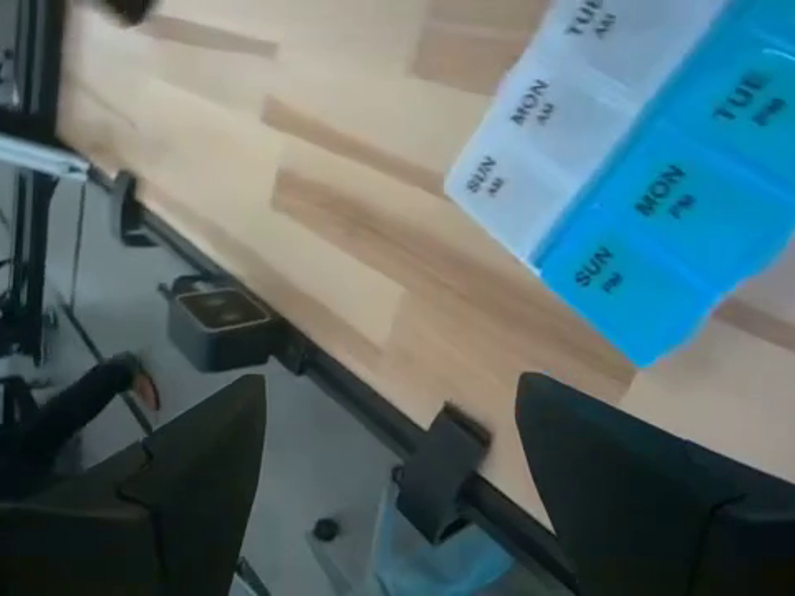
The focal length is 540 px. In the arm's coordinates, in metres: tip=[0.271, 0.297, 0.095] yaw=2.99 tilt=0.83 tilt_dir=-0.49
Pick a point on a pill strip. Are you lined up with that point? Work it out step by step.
Pill strip: pixel (669, 151)
Where the gripper would land, going straight down: (603, 329)
Gap right in the image ≈ 0.026 m
Gap up in the image ≈ 0.054 m
Image right, in the arm's axes = (cos(yaw), sin(yaw)) = (cos(2.99), sin(2.99)) = (-0.989, 0.151)
Image up, in the arm's axes = (-sin(yaw), cos(yaw)) = (-0.151, -0.989)
Move = gap right × image right + gap up × image up = 0.026 × (-0.989, 0.151) + 0.054 × (-0.151, -0.989) = (-0.034, -0.049) m
Target = tip + move = (0.271, 0.297) + (-0.034, -0.049) = (0.237, 0.248) m
Length of the move = √((-0.034)² + (-0.049)²) = 0.060 m
Lined up (within 0.02 m)? 0.060 ≥ 0.02, so no
